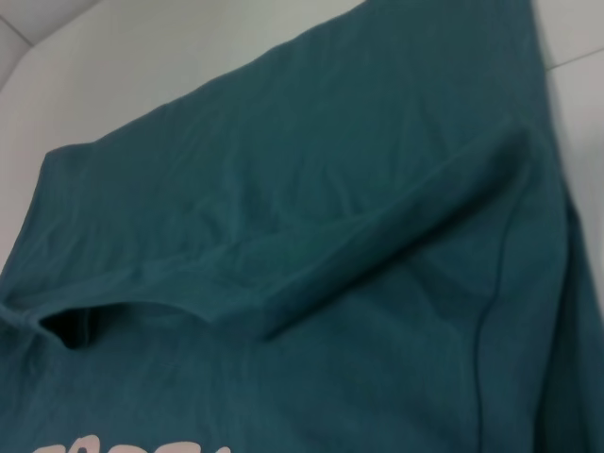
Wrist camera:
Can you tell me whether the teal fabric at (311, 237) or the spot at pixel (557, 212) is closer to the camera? the spot at pixel (557, 212)
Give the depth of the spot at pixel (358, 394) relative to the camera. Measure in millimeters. ~265mm
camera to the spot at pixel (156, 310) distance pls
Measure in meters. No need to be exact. ~0.39m
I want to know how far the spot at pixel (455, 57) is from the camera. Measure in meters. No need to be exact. ~0.37m
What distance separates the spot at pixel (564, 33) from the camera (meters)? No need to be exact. ~0.34m
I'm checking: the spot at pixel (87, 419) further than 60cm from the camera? no
